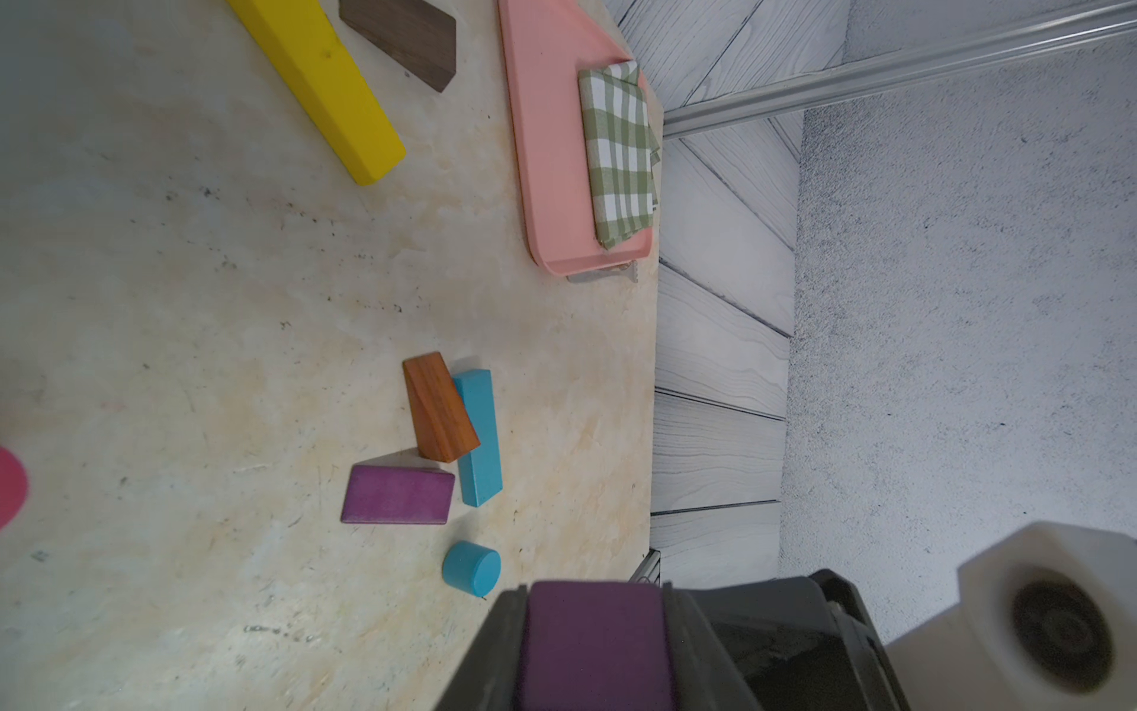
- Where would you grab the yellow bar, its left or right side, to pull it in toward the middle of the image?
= right
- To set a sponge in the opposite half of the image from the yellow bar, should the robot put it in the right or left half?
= right
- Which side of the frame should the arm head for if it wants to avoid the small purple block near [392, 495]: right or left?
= right
